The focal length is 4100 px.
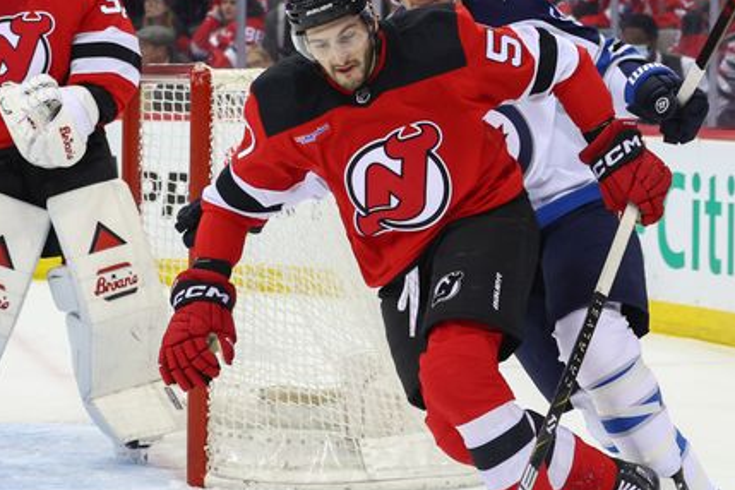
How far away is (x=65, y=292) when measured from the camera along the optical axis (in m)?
9.04

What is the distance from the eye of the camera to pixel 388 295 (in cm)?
622

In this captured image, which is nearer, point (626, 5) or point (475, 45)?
point (475, 45)

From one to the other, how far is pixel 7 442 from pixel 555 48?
3585mm

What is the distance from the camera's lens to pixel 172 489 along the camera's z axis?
8.35 meters

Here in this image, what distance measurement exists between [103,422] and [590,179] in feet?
7.68

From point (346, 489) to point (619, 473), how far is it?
194 centimetres

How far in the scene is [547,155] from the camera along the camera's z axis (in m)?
6.71

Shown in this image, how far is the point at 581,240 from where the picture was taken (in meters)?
6.60

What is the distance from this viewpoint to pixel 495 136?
6.15 m

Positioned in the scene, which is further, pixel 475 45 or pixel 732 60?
pixel 732 60

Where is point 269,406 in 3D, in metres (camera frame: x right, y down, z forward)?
(-0.21, 0.34, 8.64)

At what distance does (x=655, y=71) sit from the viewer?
644 centimetres

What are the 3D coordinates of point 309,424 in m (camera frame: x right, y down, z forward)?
(-0.12, 0.38, 8.58)

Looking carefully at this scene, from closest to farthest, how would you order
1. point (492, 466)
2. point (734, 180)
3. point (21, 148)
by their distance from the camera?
point (492, 466)
point (21, 148)
point (734, 180)

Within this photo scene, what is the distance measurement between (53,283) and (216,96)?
610 mm

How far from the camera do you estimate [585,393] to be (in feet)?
21.9

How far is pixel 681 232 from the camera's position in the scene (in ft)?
45.4

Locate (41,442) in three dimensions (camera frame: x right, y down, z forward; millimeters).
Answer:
(-756, 460, 9509)

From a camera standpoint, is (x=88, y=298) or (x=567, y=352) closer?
(x=567, y=352)

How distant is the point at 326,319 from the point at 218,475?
1.66ft

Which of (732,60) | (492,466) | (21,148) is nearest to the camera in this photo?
(492,466)

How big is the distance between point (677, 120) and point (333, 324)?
250 cm
